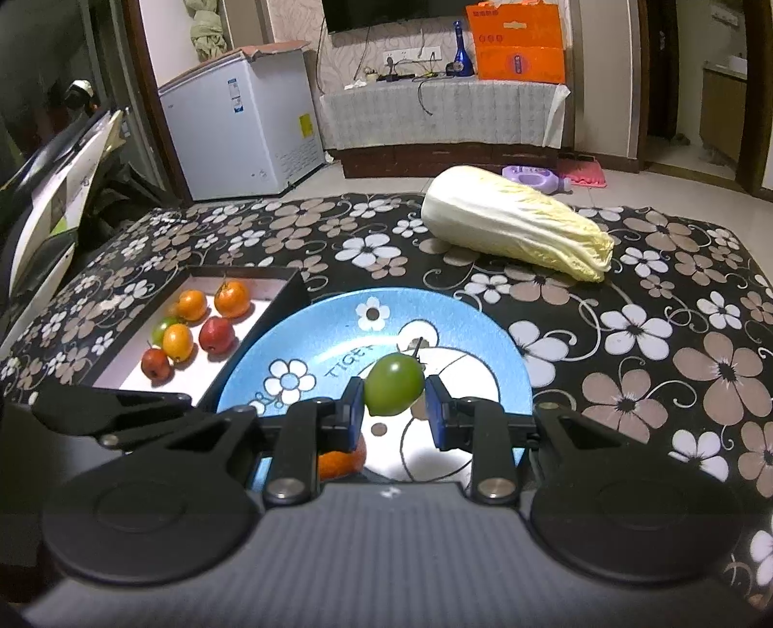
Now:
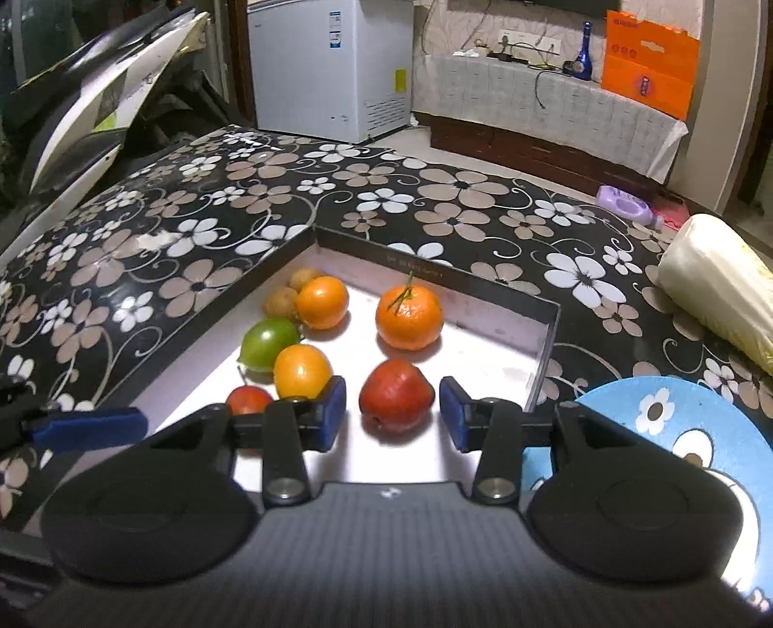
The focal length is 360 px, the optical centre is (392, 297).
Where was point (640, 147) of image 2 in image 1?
[530, 121]
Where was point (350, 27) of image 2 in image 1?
[247, 90]
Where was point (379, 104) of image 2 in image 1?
[291, 153]
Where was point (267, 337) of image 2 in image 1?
[163, 327]
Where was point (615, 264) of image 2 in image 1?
[402, 231]
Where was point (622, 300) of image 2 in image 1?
[396, 255]
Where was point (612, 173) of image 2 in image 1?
[511, 153]
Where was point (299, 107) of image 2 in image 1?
[222, 172]
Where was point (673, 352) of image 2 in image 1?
[433, 278]
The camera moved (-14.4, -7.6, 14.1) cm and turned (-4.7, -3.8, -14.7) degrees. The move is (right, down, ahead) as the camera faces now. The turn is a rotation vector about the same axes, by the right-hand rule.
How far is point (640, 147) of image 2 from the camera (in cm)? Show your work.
Match in image 1: (530, 121)
Lens distortion: too large to triangulate
Depth ≈ 115.9 cm
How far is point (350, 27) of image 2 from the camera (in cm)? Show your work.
Match in image 1: (247, 90)
Lens distortion: too large to triangulate
Depth ≈ 131.1 cm
